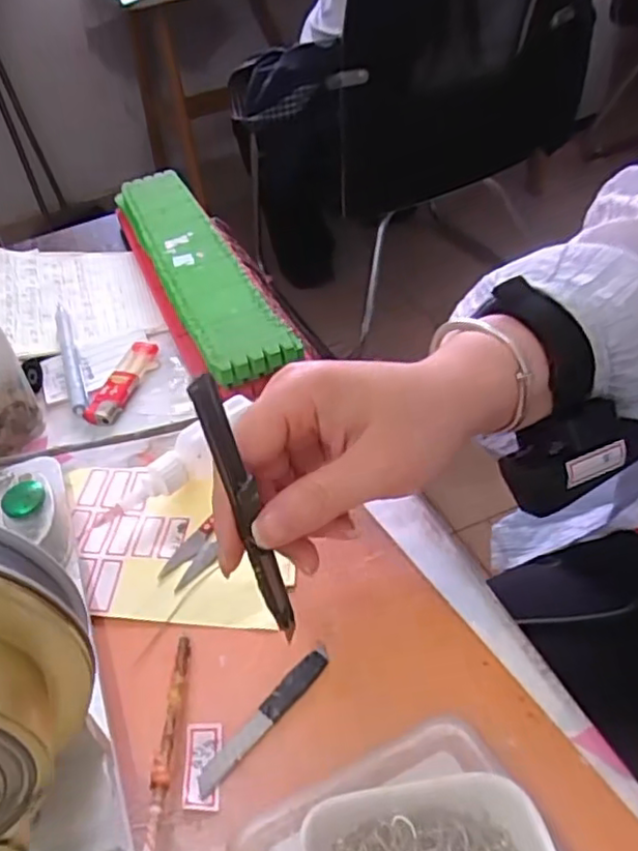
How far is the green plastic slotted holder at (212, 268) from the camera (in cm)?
55.1
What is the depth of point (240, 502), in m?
0.26
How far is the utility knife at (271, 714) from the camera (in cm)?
29.1
